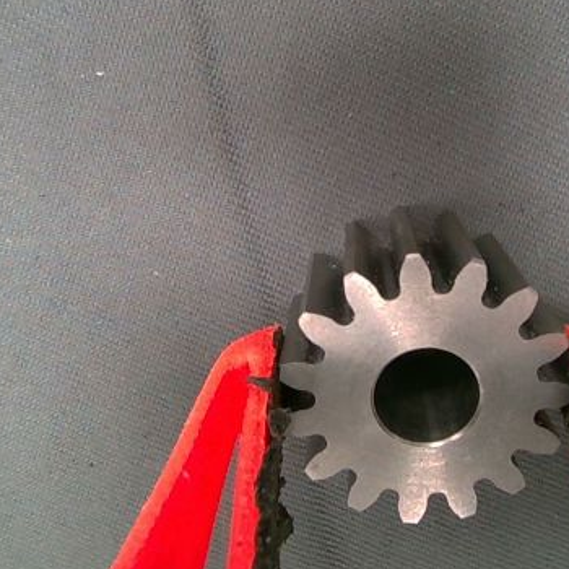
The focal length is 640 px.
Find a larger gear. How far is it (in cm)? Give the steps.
Location: (425, 384)
Opposite edges: (282, 379), (565, 350)
Size in the image = √((565 - 282)² + (379 - 350)²) = 284 px
Real size ≈ 3.8 cm
Distance from the camera = focal length · real size / size in the image = 640 · 3.8 / 284 = 8.6 cm
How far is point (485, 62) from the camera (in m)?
0.10
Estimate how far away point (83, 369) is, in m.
0.12
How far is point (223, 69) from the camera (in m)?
0.10
